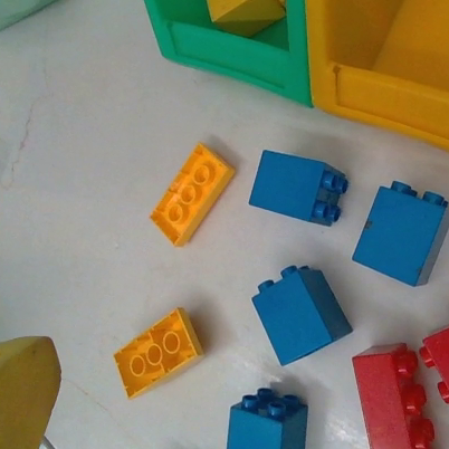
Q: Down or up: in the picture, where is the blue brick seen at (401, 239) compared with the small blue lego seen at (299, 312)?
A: Up.
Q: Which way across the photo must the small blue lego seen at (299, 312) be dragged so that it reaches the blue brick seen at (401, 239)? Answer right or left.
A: Right.
